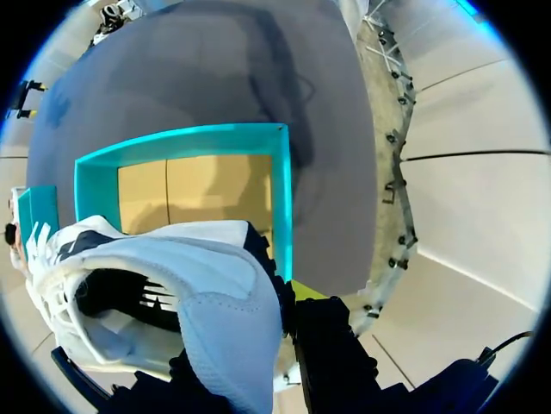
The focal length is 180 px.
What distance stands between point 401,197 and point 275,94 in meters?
1.37

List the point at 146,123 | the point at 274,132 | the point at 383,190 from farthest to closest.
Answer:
the point at 383,190
the point at 146,123
the point at 274,132

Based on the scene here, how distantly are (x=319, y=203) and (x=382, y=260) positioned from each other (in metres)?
1.29

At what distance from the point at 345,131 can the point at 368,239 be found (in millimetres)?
247

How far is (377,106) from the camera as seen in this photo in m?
1.11

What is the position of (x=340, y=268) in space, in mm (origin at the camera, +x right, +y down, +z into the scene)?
(150, 130, 379)

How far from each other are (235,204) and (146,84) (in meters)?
0.39

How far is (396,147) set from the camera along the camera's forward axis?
3.814 ft

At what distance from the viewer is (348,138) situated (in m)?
0.35

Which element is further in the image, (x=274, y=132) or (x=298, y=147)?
(x=298, y=147)

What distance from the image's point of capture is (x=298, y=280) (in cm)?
37.0

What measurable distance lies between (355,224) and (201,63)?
0.51 metres

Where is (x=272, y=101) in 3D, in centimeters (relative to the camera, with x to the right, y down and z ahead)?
(-0.3, -22.2, 32.2)

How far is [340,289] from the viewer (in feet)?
1.27

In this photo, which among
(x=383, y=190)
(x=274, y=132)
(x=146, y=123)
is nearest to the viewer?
(x=274, y=132)

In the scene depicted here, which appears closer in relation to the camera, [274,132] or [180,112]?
[274,132]

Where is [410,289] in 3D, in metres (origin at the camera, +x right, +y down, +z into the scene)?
(1.093, 0.627, 1.060)

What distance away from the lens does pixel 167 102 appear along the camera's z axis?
297 mm

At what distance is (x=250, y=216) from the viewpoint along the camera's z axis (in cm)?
34.2

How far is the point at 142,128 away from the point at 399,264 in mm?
1764

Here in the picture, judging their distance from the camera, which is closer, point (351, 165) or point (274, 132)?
point (274, 132)

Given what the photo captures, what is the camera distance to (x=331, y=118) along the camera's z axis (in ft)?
1.11

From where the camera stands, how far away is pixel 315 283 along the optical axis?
1.232ft
